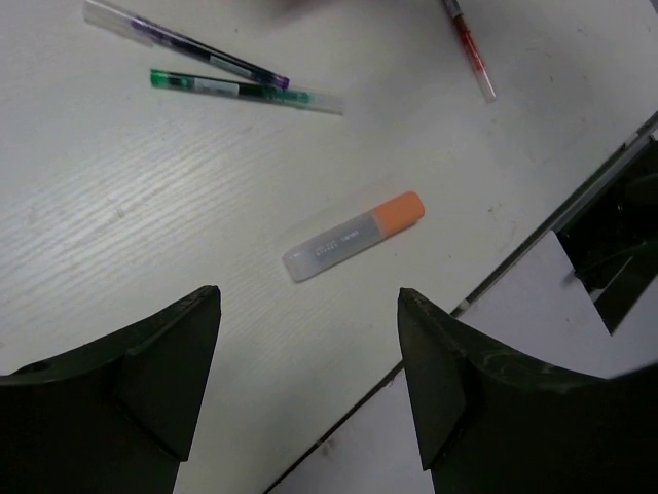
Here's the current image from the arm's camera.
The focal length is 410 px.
Q: Let's figure out how wide the marker seen at (327, 249) is.
A: Maybe 0.9 in.
Q: Straight-line distance, the green pen seen at (304, 100) to the marker seen at (327, 249)?
A: 4.6 in or so.
Q: Say the depth of the marker seen at (327, 249).
A: Estimated at 11.6 in.
